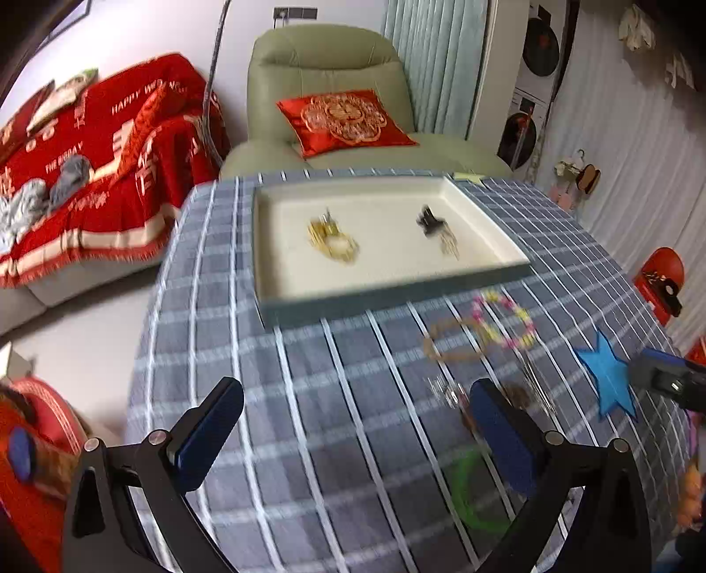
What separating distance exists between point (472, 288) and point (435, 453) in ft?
0.540

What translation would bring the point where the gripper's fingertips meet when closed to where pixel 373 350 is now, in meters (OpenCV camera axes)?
(0.014, 0.003, 0.080)

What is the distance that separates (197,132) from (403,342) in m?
0.845

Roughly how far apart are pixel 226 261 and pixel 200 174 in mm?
608

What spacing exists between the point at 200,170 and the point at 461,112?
3.705ft

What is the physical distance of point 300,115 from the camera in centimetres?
80.5

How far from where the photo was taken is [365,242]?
29.7cm

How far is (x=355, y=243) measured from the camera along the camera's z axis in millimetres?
293

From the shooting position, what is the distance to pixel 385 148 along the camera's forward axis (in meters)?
0.802

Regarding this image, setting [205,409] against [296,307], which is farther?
[296,307]

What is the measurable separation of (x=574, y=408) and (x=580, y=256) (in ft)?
1.041

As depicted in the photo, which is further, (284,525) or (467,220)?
(467,220)

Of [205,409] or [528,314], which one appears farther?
[528,314]

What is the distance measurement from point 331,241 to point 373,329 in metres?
0.118

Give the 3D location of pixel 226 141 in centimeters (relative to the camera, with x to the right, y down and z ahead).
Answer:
(-71.1, -88.2, 118.2)

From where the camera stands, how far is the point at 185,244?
0.895 ft

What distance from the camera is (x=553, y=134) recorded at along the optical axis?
1.564 m

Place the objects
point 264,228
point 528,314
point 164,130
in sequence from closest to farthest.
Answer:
point 528,314, point 264,228, point 164,130

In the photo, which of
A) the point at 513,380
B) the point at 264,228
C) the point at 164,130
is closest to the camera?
the point at 513,380

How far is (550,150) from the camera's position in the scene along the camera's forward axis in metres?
1.669

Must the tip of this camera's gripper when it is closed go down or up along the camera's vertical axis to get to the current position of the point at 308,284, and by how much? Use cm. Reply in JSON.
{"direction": "up", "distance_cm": 5.1}

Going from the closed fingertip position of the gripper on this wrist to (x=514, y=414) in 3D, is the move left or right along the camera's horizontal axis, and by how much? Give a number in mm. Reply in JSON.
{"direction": "right", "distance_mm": 54}

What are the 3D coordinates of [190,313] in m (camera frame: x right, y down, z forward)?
(-0.150, 0.011, 0.215)

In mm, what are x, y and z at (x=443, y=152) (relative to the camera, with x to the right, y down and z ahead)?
(316, -540, 845)

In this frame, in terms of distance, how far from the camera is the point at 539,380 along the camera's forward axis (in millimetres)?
198

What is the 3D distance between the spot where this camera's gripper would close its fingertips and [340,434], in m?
0.064

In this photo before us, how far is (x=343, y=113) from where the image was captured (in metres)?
0.802
